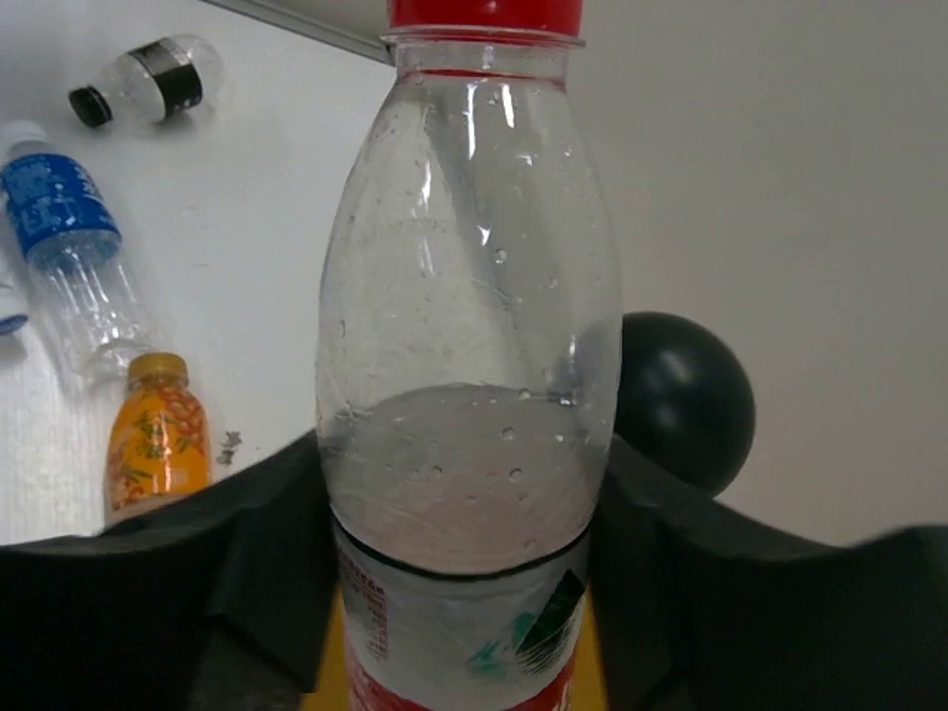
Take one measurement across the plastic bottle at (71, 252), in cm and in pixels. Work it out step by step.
Actual size ≈ 20.7 cm
Endpoints: (23, 122), (116, 375)
Size in pixels = √((116 - 23)² + (375 - 122)²) = 270 px
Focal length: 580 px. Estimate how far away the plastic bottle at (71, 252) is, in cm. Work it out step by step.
Depth = focal length · actual size / size in pixels = 580 · 20.7 / 270 = 44.5 cm
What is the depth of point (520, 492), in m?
0.091
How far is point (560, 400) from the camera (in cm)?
9.1
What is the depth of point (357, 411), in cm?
9.1
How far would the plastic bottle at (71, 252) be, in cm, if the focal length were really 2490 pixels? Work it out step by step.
Depth = focal length · actual size / size in pixels = 2490 · 20.7 / 270 = 190.9 cm
